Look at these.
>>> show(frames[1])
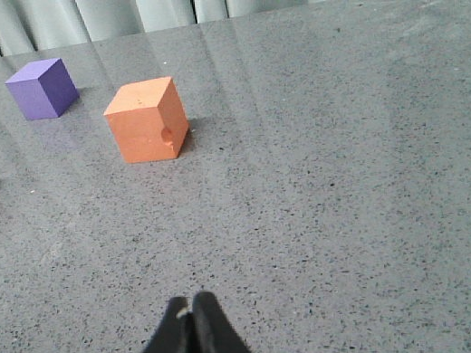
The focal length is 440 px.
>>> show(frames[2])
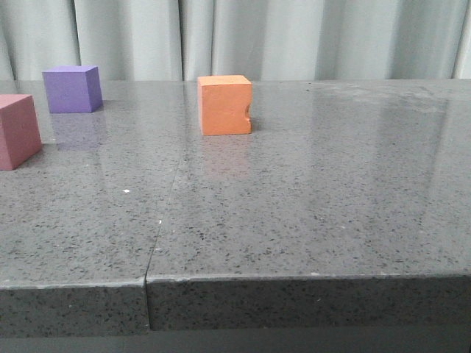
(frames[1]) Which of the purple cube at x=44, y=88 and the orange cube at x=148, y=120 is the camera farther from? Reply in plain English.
The purple cube, by depth.
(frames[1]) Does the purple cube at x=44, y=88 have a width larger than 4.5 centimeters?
yes
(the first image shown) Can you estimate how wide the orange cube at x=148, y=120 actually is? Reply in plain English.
Just about 8.1 centimeters.
